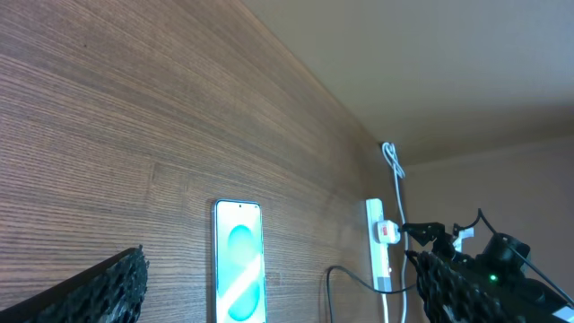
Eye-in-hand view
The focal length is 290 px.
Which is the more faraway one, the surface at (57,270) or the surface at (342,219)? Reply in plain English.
The surface at (342,219) is more distant.
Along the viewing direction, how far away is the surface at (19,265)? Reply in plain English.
Somewhere near 16.7 cm.
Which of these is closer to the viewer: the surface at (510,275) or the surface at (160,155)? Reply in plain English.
The surface at (160,155) is closer.
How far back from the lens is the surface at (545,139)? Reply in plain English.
That's 85.3 cm.
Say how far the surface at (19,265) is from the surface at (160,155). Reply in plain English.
I'd say 12.1 cm.
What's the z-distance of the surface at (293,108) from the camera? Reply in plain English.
Somewhere near 49.0 cm.
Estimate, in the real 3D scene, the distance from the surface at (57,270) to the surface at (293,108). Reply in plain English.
They're about 38.0 cm apart.
